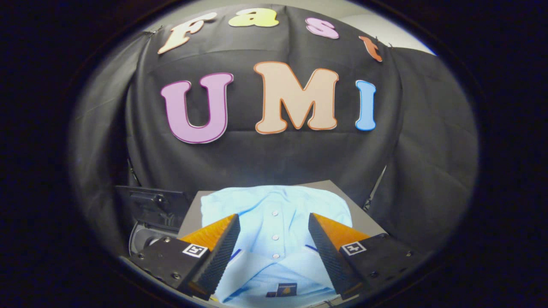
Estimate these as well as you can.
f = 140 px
the grey table at [368, 222] depth estimate = 19.2 cm
point [251, 143] to point [379, 238] depth separation = 45.0 cm
point [216, 235] camera range = 9.3 cm
